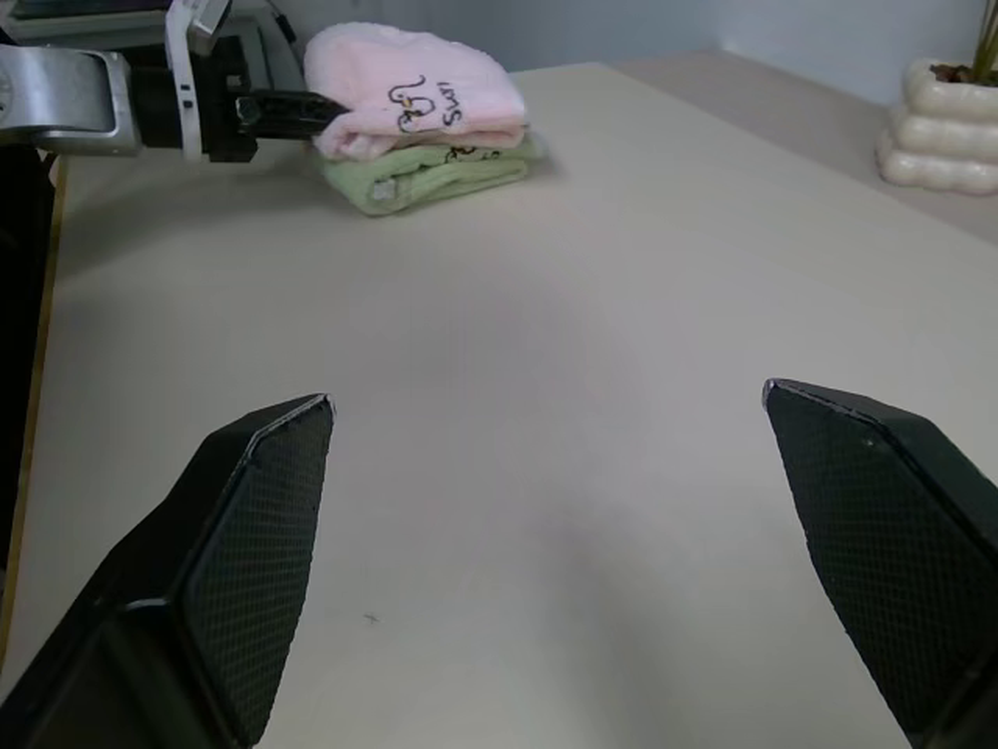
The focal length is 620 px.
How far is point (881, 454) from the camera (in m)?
0.07
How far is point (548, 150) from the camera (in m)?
0.56
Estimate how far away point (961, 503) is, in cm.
6.2
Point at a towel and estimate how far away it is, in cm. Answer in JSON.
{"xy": [410, 89], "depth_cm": 44.4}
